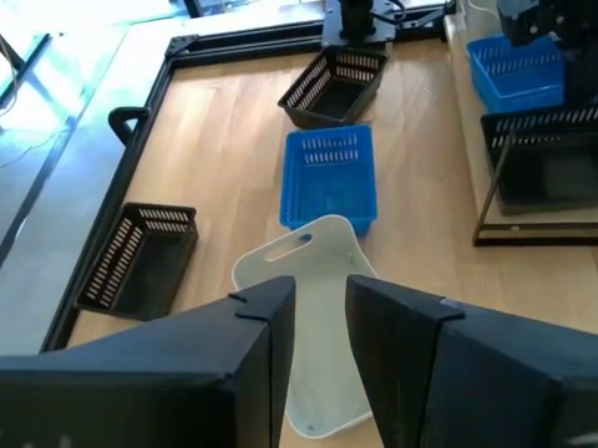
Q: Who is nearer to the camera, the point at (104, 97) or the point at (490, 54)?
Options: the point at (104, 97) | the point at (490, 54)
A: the point at (490, 54)
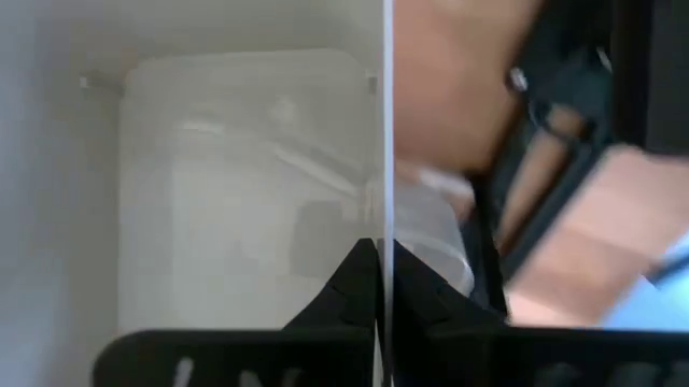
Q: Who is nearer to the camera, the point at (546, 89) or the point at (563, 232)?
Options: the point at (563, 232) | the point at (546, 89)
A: the point at (546, 89)
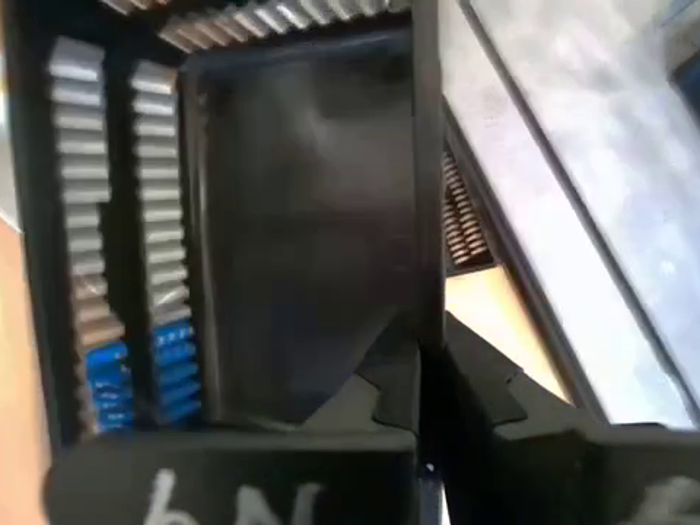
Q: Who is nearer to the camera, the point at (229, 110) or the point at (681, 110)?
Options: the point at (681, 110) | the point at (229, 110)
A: the point at (229, 110)
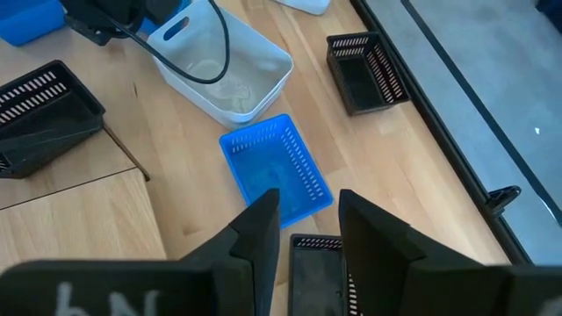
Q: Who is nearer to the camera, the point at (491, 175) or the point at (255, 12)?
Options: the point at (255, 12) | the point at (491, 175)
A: the point at (255, 12)
